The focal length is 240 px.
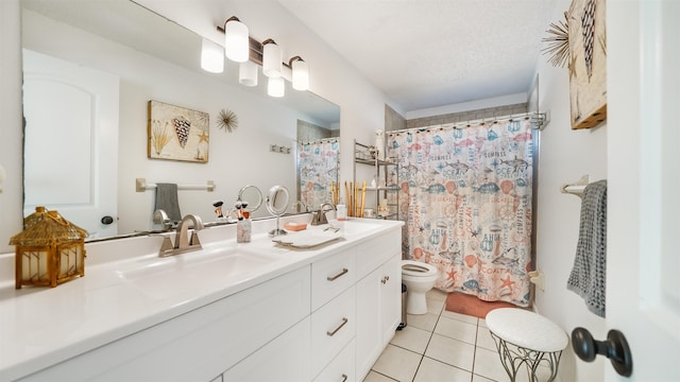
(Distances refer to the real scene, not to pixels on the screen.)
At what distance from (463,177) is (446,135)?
1.59 ft

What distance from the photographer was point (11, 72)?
0.73 metres

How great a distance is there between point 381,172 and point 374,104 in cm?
80

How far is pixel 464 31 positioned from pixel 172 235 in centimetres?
235

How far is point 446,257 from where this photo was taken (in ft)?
8.38

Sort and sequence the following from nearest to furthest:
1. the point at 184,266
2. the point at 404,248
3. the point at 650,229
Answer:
the point at 650,229
the point at 184,266
the point at 404,248

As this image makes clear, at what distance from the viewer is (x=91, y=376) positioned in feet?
1.49

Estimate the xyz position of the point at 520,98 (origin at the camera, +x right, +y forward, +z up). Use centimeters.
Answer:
(224, 296, 116)

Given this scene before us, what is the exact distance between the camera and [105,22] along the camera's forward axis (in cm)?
90

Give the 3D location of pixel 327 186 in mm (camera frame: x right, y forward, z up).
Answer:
(-104, 2010, 41)

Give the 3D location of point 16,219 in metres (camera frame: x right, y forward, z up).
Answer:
(-1.01, 0.74, -0.09)

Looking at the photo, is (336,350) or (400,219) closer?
(336,350)

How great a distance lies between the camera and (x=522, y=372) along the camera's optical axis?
57.5 inches

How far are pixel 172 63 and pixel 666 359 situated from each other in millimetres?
1614

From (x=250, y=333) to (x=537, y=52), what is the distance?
9.67ft

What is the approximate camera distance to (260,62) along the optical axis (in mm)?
1432

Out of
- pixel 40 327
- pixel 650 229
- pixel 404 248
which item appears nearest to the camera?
pixel 650 229

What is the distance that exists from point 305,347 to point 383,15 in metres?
2.04

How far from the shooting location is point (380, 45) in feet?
6.59

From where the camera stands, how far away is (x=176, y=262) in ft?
3.06

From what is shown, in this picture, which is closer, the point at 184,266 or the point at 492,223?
the point at 184,266

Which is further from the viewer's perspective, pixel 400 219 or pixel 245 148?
pixel 400 219

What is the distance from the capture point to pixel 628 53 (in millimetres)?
389
